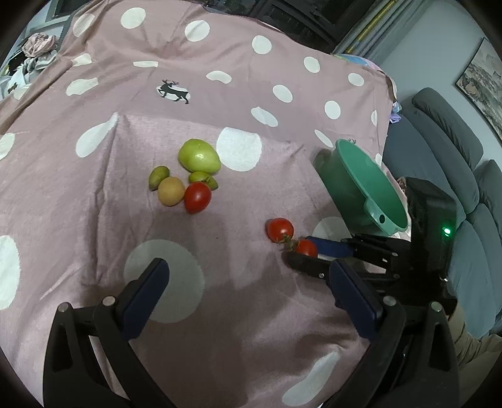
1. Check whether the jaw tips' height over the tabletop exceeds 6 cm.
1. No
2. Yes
1
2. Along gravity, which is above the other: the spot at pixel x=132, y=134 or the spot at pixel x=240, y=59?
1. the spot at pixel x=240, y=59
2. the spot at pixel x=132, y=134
1
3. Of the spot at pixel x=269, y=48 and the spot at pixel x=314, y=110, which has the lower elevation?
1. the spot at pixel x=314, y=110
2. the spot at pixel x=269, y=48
1
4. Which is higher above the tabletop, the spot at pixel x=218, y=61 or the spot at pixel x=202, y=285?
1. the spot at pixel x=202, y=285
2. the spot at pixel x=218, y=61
2
